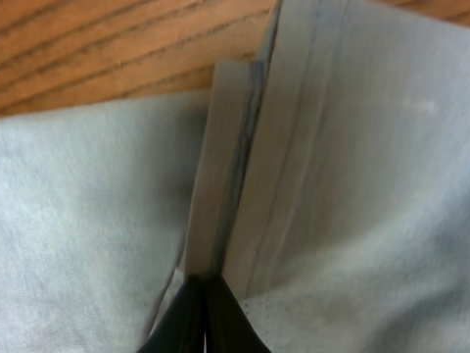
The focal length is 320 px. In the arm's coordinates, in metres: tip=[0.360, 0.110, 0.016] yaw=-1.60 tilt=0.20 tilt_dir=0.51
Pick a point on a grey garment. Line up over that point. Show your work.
Grey garment: pixel (42, 196)
Spot straight below the gripper: (208, 261)
Error right in the picture ≈ -0.064 m
Error up in the picture ≈ 0.019 m
Picture right, in the arm's axes = (cos(yaw), sin(yaw)) = (cos(-1.60), sin(-1.60)) = (-0.029, -1.000)
Picture up, in the arm's axes = (-sin(yaw), cos(yaw)) = (1.000, -0.029)
Move = error right × picture right + error up × picture up = -0.064 × (-0.029, -1.000) + 0.019 × (1.000, -0.029) = (0.021, 0.063) m
Goal = tip + move = (0.360, 0.110) + (0.021, 0.063) = (0.381, 0.173) m
Distance to move = √(0.021² + 0.063²) = 0.066 m
Lined up to begin with (within 0.02 m)? 0.066 ≥ 0.02, so no
